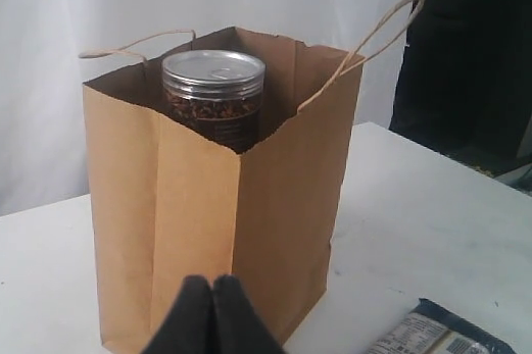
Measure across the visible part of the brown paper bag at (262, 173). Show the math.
Physical span: about 30.4 cm
Opposite edges: (245, 31), (283, 341)
Span in the image = sqrt((283 - 245)^2 + (341 - 31)^2) = 312 px
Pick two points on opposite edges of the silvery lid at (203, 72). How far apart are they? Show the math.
Physical span: about 7.1 cm
Opposite edges: (162, 72), (263, 72)
Span in the image = 263 - 162 = 101 px
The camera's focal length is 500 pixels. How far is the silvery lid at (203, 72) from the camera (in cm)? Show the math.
Depth = focal length * physical span / span in the image = 500 * 7.1 / 101 = 35.1 cm
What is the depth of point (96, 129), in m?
0.36
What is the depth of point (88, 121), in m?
0.36
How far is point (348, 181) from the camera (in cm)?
79.6
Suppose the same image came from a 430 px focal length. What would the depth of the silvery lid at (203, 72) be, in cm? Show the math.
Depth = focal length * physical span / span in the image = 430 * 7.1 / 101 = 30.2 cm
